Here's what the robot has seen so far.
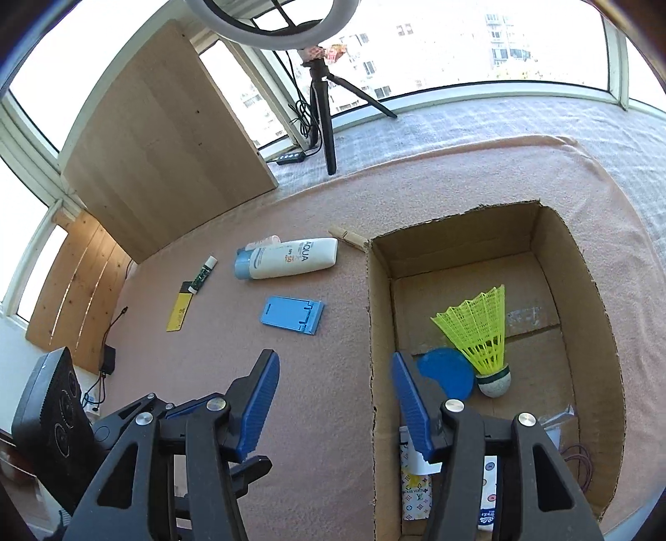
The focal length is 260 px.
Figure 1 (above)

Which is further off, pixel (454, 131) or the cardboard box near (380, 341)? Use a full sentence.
Of pixel (454, 131) and the cardboard box near (380, 341), the one sitting further away is pixel (454, 131).
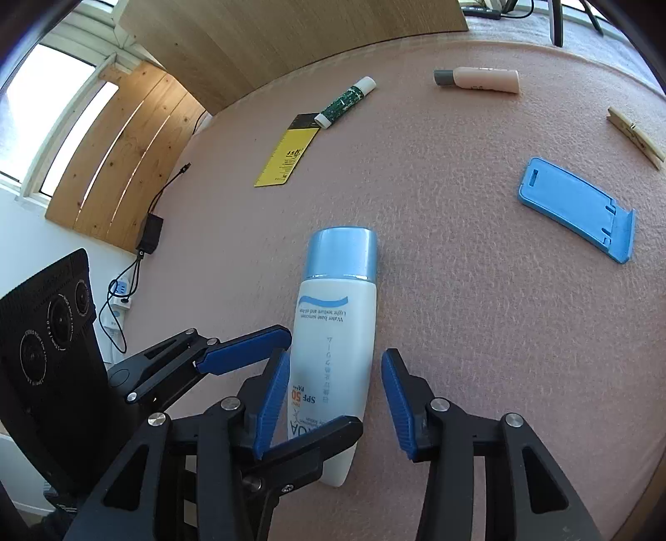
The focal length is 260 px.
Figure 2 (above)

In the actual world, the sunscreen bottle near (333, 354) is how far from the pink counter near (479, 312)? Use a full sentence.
The 3D distance between the sunscreen bottle near (333, 354) and the pink counter near (479, 312) comes to 7 centimeters.
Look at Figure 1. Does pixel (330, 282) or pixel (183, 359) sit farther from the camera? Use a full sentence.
For pixel (330, 282) versus pixel (183, 359), the deeper object is pixel (183, 359).
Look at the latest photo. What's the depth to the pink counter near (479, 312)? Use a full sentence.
The photo places the pink counter near (479, 312) at a depth of 11 centimeters.
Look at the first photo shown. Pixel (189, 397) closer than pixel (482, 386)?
nope
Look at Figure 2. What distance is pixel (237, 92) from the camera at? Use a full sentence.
By my estimate, pixel (237, 92) is 38 centimeters from the camera.
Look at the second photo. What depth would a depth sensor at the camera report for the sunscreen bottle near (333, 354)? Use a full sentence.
The range from the camera to the sunscreen bottle near (333, 354) is 12 centimeters.
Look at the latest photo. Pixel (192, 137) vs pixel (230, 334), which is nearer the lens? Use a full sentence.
Of pixel (230, 334) and pixel (192, 137), the one nearer the lens is pixel (230, 334).
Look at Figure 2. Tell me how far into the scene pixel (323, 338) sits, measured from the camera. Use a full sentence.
Relative to the camera, pixel (323, 338) sits at a depth of 12 centimeters.
